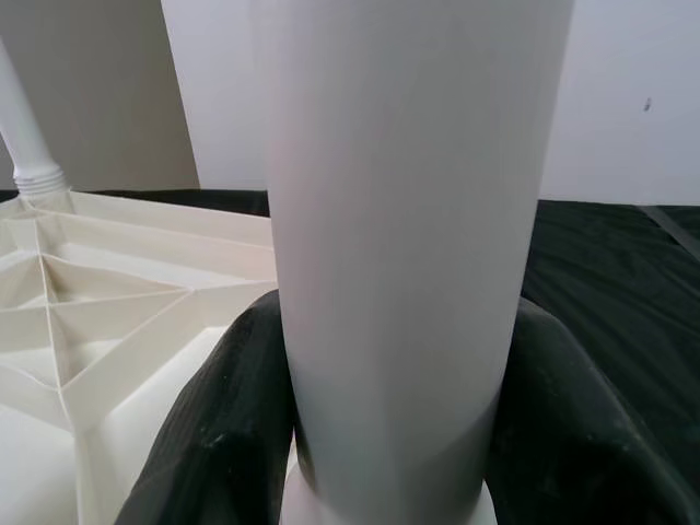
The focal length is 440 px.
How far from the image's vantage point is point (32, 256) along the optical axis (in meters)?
0.373

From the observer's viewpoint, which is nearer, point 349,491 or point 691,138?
point 349,491

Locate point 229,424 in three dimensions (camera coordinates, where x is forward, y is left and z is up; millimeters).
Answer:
(56, 15, -21)

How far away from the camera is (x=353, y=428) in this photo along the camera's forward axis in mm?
62

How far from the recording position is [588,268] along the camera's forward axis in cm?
35.2

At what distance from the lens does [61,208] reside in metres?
0.483

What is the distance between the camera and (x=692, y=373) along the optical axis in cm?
24.0

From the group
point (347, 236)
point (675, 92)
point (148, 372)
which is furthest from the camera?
point (675, 92)

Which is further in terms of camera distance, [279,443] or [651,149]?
[651,149]

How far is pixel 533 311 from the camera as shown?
0.232 ft

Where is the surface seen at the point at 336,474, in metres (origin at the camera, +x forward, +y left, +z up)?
(0.068, 0.002, -0.033)

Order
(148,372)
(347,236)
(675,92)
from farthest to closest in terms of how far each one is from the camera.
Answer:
1. (675,92)
2. (148,372)
3. (347,236)

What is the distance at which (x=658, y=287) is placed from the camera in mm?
321

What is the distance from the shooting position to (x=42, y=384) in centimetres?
22.4

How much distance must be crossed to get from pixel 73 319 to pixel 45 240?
0.157m

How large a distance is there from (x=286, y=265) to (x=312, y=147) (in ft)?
0.054

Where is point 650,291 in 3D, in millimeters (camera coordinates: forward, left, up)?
(317, -217, -24)

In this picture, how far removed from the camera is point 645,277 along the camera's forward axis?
33.5cm

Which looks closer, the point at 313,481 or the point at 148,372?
the point at 313,481

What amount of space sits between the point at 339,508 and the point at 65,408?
0.207 meters

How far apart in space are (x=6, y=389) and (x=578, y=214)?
0.461m

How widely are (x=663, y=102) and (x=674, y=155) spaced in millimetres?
46

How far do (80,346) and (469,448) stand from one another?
275 mm
